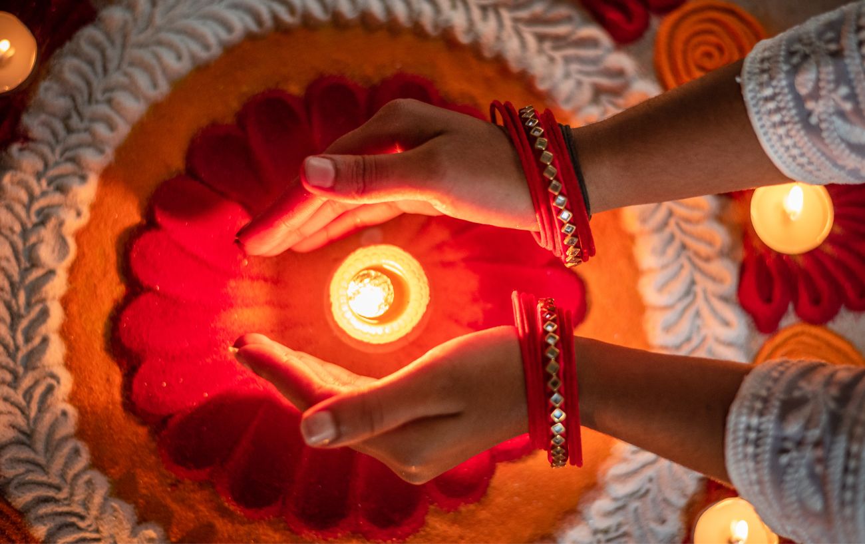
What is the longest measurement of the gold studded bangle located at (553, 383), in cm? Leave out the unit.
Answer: 6.3
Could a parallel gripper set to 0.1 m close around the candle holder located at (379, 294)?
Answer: Yes
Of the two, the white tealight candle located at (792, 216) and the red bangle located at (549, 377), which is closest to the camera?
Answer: red bangle
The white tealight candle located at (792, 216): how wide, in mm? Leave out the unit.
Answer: 38
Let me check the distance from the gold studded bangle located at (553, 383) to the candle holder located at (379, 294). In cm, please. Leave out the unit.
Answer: 9.1
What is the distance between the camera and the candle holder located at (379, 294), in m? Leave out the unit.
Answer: 0.433
